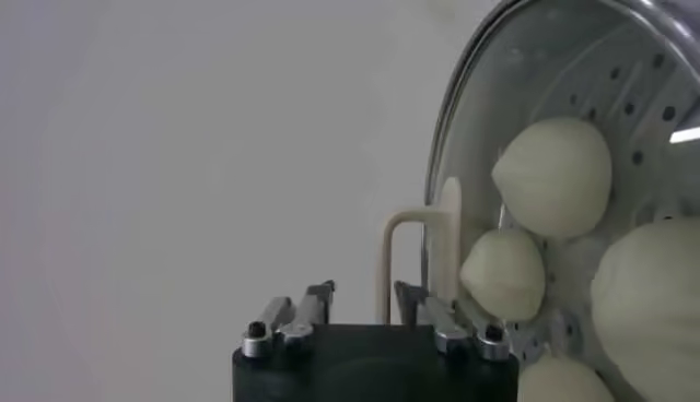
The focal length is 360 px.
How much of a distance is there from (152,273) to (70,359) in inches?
6.78

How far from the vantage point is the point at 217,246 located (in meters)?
0.506

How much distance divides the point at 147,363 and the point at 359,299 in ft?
1.040

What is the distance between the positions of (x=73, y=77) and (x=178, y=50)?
0.157m

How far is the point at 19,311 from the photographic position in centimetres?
50.9

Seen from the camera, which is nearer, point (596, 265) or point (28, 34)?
point (596, 265)

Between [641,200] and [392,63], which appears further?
[392,63]

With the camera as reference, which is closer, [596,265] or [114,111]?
[596,265]

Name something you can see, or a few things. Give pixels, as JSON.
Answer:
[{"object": "cover", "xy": [470, 99]}]

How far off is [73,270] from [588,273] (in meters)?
0.619

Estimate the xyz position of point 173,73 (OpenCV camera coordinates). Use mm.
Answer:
(-250, -181, 500)

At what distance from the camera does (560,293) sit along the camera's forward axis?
0.263 meters

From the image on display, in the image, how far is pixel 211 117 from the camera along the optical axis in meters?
0.500

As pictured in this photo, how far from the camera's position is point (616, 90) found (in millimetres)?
239

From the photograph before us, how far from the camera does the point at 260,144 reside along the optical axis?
1.647 feet

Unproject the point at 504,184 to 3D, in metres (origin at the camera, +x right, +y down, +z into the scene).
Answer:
(0.106, -0.013, 0.248)

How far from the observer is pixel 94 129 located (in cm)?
50.7

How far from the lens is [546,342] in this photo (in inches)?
11.02
